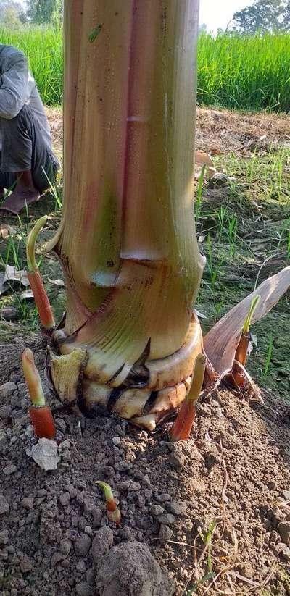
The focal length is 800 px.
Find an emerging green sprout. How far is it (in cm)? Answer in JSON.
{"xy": [38, 279], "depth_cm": 117.3}
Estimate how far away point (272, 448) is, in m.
1.246
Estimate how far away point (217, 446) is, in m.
1.194
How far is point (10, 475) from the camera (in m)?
1.118
